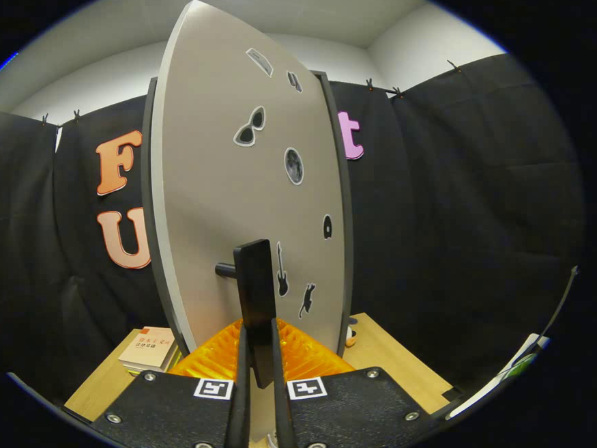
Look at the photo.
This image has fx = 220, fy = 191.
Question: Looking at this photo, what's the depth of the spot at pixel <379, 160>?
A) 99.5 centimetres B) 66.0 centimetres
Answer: A

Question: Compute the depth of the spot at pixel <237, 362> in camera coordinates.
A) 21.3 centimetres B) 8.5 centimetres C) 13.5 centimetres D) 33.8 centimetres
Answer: B

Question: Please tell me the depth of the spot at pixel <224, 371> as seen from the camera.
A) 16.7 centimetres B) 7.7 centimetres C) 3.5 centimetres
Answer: B

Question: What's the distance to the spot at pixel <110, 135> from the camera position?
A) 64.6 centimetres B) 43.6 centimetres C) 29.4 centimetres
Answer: A

